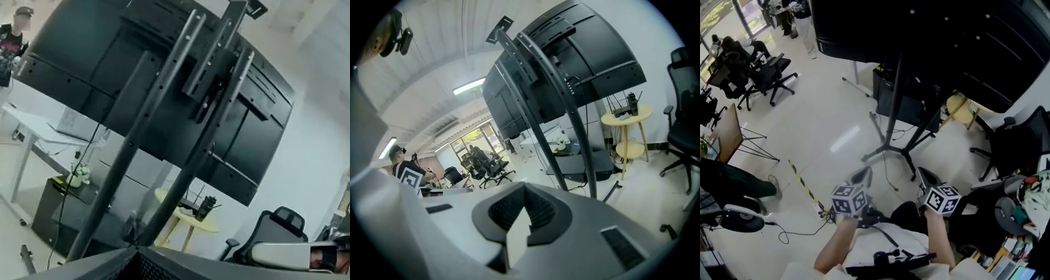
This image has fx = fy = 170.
How far is point column 74, row 248 from where the picture was taken?
=> 17.1 inches
How far is the stand located at column 139, row 129 from where the picture was taken?
=> 18.5 inches
How far is point column 51, row 248 from where the picture was taken?
=> 33.5 inches
